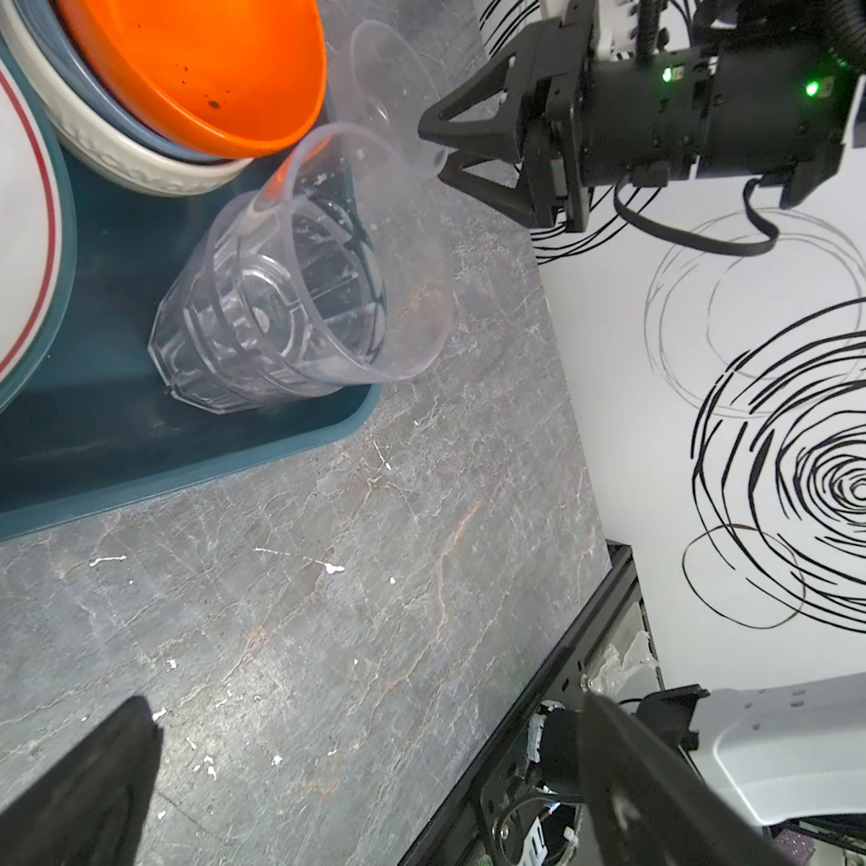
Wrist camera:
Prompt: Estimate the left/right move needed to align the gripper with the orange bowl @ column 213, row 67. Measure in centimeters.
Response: My estimate is 7.0 centimeters to the left.

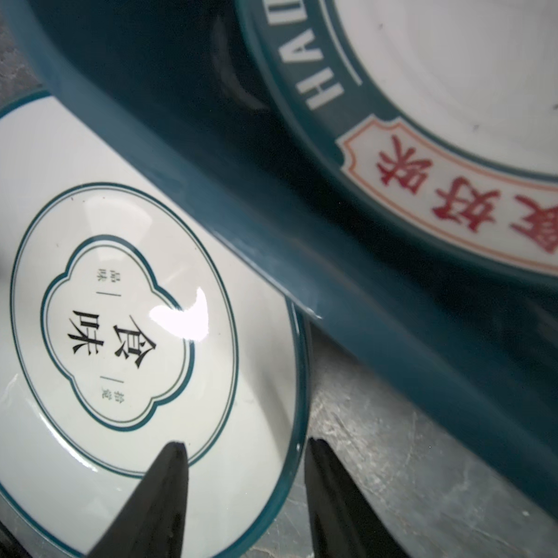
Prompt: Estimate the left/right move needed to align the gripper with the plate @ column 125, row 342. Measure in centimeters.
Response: My estimate is 5.3 centimeters to the left.

